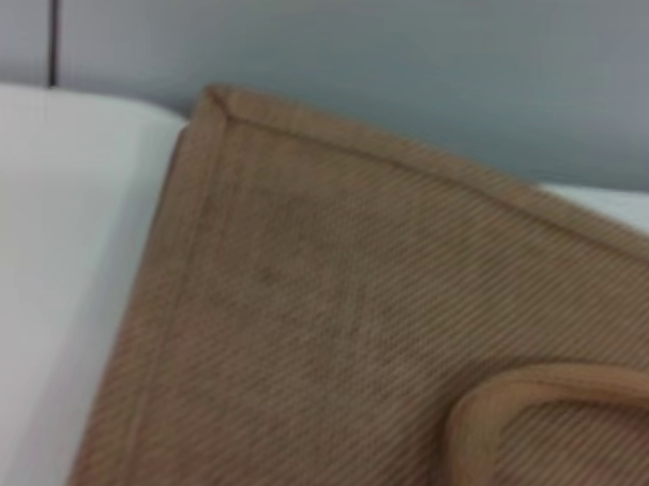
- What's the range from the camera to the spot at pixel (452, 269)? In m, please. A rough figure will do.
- 0.24 meters.
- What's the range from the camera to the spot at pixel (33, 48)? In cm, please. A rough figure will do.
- 25 centimeters.
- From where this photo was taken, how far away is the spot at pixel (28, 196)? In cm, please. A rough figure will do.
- 23 centimeters.
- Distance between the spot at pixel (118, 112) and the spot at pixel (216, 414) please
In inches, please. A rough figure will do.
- 5 inches.
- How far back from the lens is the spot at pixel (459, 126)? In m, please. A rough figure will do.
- 0.29 meters.
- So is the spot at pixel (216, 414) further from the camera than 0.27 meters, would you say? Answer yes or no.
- No.
